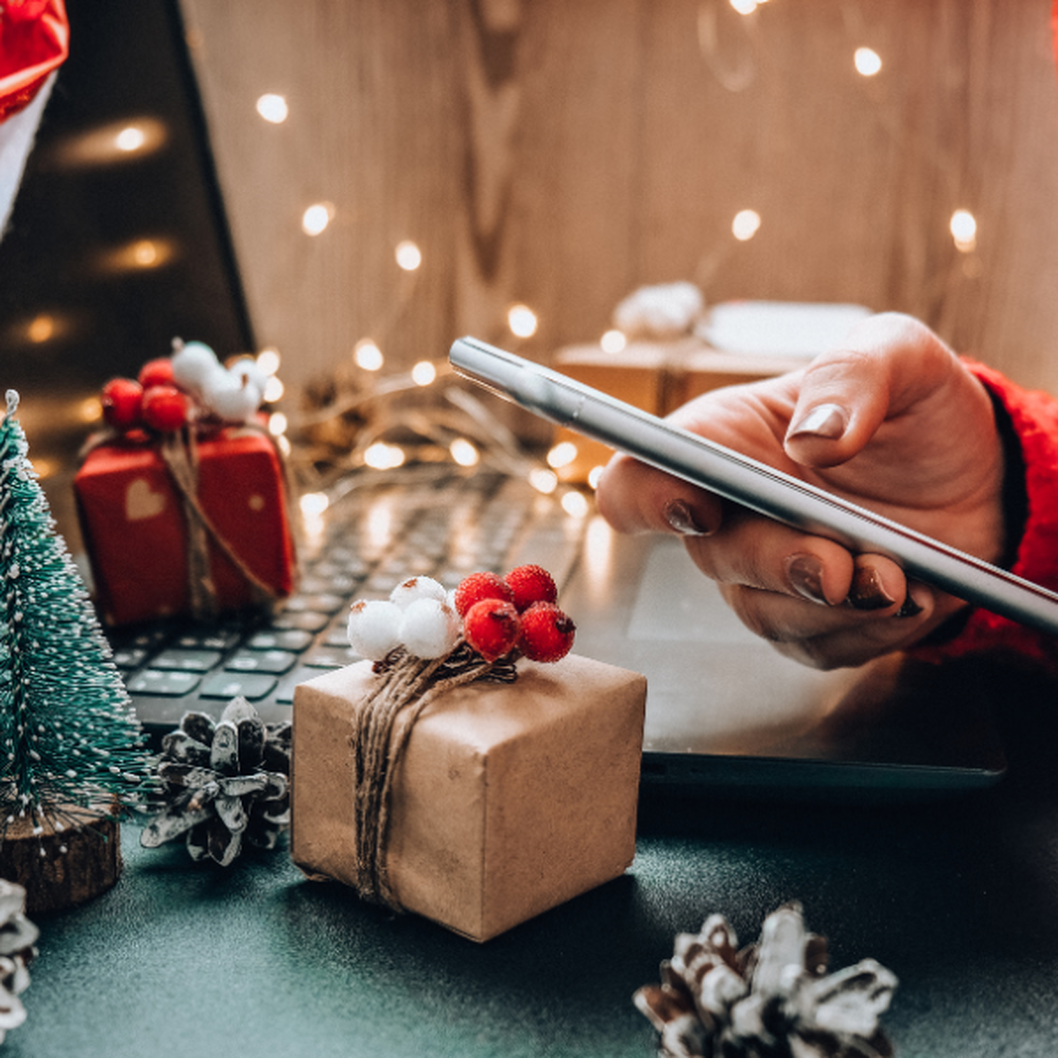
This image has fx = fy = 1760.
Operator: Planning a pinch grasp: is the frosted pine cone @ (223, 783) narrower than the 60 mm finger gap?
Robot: yes
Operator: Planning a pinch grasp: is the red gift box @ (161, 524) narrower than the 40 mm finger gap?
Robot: no
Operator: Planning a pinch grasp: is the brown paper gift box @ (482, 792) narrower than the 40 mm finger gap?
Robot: no
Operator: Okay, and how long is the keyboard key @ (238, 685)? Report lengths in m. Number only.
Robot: 0.016
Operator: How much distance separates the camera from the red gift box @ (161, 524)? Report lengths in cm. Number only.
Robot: 44.8
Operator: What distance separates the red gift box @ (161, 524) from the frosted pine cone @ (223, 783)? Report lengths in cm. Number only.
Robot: 12.1
